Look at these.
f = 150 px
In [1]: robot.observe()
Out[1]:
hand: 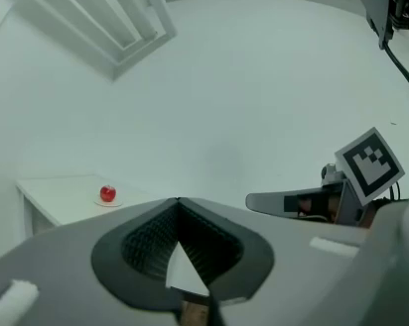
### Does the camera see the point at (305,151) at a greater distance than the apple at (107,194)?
yes

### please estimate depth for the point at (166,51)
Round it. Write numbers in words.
ninety-five centimetres

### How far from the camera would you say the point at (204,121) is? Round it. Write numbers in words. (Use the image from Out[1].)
ninety-three centimetres

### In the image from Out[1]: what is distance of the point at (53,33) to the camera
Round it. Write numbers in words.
thirty-seven centimetres

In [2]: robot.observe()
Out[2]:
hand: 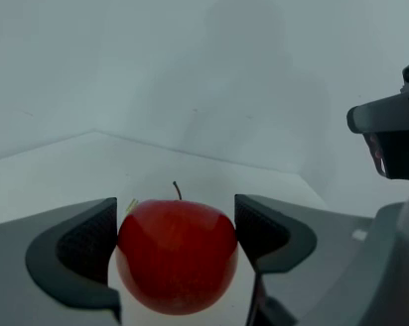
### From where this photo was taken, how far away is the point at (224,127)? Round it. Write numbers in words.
forty-seven centimetres

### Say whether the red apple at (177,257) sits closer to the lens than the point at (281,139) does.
yes

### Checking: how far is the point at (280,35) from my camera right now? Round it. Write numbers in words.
thirty-five centimetres

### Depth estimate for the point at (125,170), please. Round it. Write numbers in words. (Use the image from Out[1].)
one hundred centimetres

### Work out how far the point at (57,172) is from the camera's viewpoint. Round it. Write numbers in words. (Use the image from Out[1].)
sixty-eight centimetres

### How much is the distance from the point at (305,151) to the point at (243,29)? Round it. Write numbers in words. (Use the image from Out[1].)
one hundred centimetres

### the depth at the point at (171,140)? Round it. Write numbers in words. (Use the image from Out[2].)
fifty centimetres

